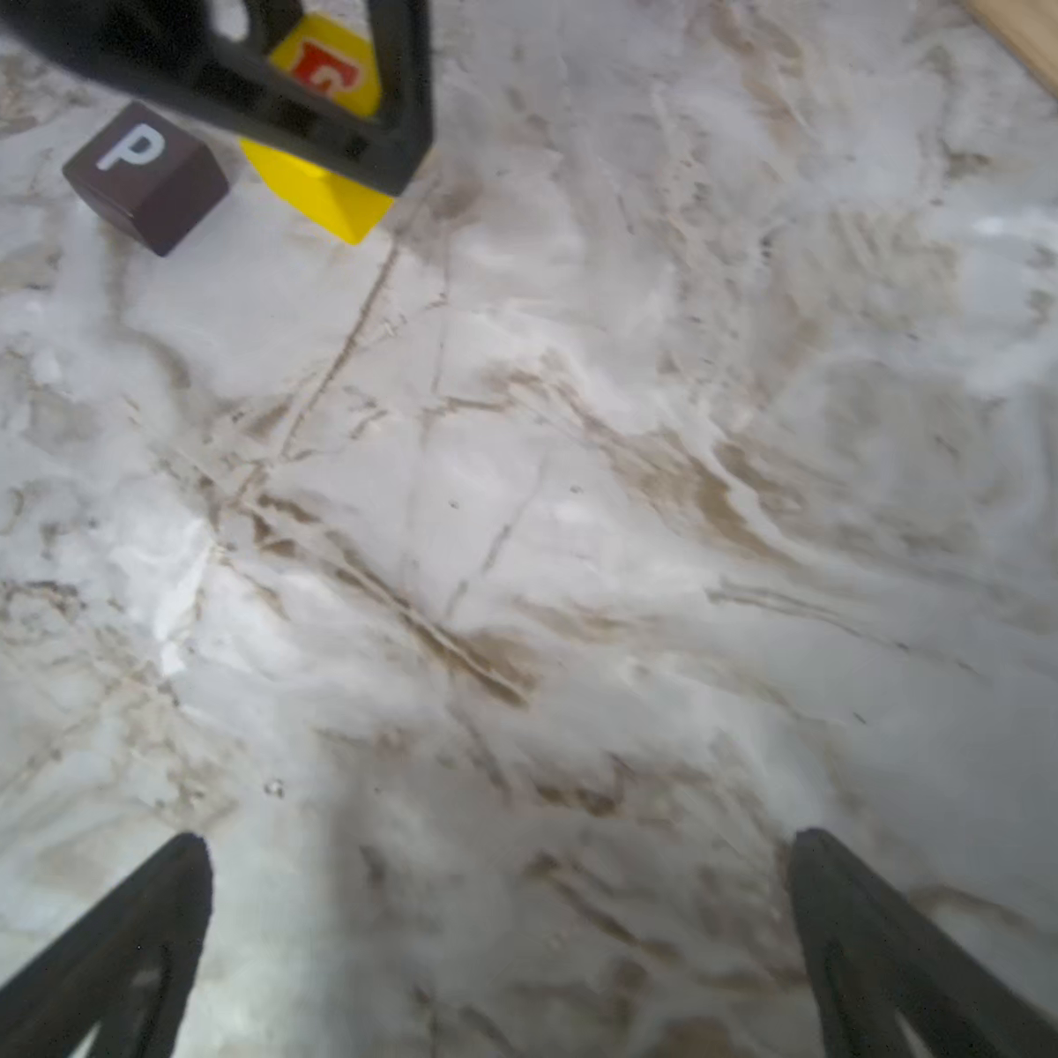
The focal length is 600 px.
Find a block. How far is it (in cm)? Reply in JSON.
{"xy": [146, 174], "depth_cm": 16.2}
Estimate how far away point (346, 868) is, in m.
0.120
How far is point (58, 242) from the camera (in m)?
0.176
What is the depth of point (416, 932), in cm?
11.6
